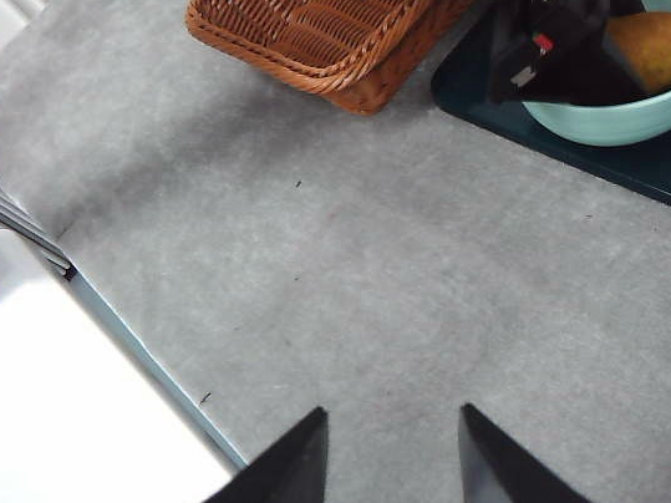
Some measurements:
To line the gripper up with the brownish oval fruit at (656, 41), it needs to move 134 mm to the right.
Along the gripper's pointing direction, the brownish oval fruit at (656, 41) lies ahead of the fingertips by 207 mm.
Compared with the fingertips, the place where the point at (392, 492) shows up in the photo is lower.
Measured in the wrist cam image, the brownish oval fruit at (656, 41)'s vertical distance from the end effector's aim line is 86 mm up.
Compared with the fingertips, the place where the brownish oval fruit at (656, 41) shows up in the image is higher.
